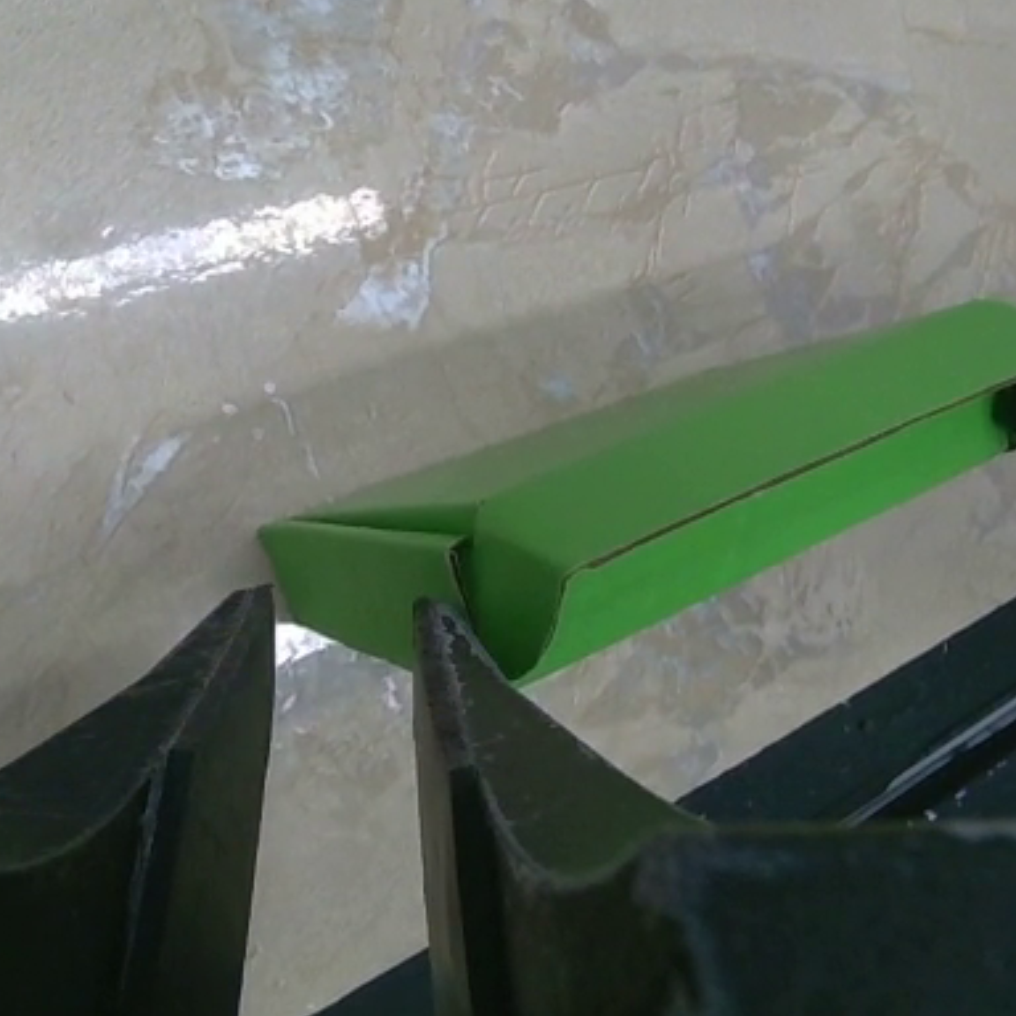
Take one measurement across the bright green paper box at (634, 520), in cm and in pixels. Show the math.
Real span ~ 13.7 cm
Edge pixels: (317, 629), (991, 398)
Span in pixels = sqrt((991 - 317)**2 + (629 - 398)**2) = 712 px
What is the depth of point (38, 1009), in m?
0.06
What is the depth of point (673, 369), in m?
0.27
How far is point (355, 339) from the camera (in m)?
0.23
